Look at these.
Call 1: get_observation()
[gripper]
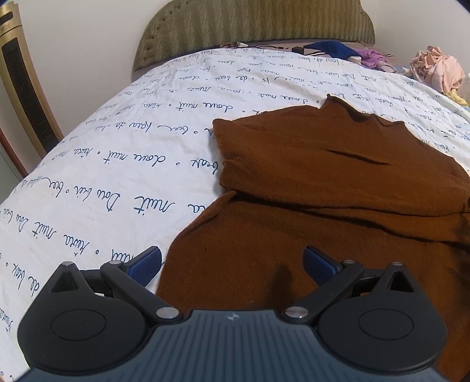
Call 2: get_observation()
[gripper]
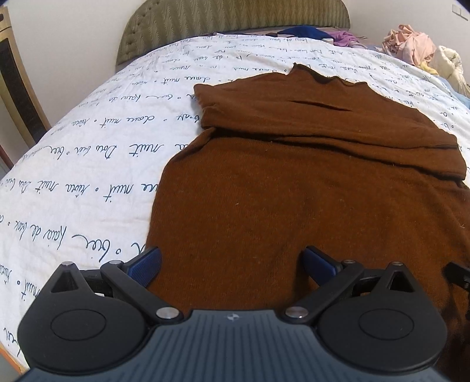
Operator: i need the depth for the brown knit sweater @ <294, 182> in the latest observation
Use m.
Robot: 0.203 meters from the camera.
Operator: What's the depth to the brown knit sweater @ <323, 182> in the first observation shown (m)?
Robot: About 0.223 meters.
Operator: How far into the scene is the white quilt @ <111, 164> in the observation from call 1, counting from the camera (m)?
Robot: 0.267 meters, roughly.
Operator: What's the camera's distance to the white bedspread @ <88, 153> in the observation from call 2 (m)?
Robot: Around 0.255 meters.
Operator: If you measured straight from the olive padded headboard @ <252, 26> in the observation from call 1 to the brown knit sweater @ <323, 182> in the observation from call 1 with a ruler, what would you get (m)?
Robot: Around 1.136 meters.
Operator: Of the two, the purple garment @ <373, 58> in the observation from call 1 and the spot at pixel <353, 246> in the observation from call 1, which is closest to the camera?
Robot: The closer one is the spot at pixel <353, 246> in the observation from call 1.
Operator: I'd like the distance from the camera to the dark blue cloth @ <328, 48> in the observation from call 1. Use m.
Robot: It's 0.838 meters away.
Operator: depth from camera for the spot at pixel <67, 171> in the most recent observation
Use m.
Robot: Roughly 0.239 meters.
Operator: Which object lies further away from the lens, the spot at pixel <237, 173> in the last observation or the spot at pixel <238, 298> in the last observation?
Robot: the spot at pixel <237, 173> in the last observation
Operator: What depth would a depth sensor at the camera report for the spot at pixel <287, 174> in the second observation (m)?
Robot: Approximately 0.211 meters.
